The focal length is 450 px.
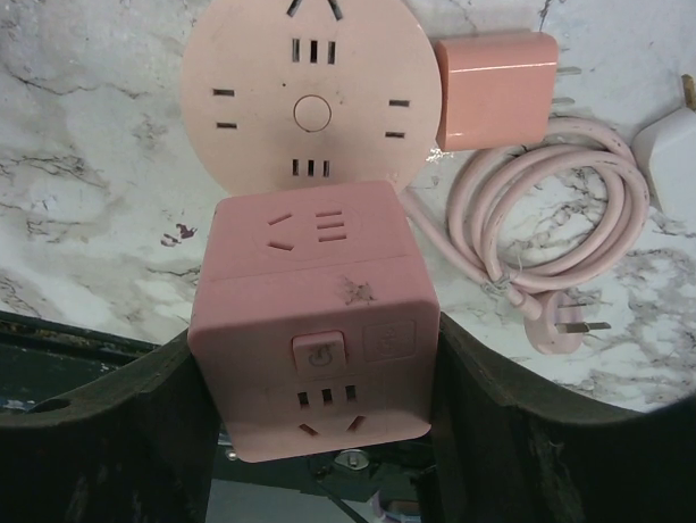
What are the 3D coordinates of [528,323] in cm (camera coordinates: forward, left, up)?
(26.2, -10.7, -3.7)

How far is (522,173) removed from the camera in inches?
8.61

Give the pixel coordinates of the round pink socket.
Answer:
(304,88)

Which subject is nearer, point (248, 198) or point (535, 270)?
point (248, 198)

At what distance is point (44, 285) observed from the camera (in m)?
0.26

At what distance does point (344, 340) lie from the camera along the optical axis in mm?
105

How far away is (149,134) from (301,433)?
15.4 centimetres

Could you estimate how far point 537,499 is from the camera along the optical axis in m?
0.06

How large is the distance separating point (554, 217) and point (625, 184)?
37 mm

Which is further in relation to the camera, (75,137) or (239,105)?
(75,137)

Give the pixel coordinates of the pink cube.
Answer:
[316,326]

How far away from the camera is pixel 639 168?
217 millimetres

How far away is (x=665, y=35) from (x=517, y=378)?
185mm

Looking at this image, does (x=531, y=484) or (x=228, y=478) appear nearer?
(x=531, y=484)

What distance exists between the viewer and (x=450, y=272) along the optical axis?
0.850ft

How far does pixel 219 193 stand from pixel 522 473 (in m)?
0.19

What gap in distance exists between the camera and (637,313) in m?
0.29

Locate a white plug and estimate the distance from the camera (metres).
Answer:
(681, 156), 0.203 metres

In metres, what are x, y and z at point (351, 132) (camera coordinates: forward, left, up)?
(0.177, -0.001, 0.051)

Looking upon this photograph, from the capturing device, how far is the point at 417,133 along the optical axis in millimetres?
177
